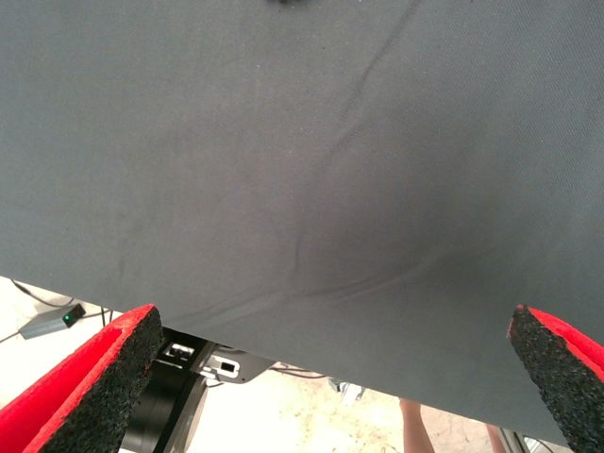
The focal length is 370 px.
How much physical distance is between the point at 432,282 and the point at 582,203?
0.099 m

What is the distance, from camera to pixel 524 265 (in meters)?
0.230

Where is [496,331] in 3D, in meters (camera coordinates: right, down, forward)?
(0.132, 0.068, 0.249)

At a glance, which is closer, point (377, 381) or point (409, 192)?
point (409, 192)

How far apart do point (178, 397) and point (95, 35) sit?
0.470 meters

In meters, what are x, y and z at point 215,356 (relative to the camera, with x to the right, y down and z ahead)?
(-0.255, 0.351, 1.036)

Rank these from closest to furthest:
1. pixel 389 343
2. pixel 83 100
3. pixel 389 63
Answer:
1. pixel 389 63
2. pixel 83 100
3. pixel 389 343

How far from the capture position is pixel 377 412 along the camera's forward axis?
1.605 metres

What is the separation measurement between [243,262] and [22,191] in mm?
154

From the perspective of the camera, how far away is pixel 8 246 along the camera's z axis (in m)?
0.254

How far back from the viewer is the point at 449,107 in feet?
0.655

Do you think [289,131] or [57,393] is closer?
[57,393]

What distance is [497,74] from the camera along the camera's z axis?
19.2 centimetres

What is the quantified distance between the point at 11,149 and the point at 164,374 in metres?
0.417

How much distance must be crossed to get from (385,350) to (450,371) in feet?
0.167

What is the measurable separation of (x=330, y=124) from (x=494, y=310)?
0.165 meters

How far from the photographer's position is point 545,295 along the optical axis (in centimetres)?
23.6

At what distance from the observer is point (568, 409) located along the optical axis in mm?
78

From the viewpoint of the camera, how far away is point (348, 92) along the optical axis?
0.660ft

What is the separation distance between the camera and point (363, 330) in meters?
0.257

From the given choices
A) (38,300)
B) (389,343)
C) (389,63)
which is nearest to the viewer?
(389,63)

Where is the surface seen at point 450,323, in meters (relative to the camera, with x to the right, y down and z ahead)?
(0.100, 0.062, 0.249)
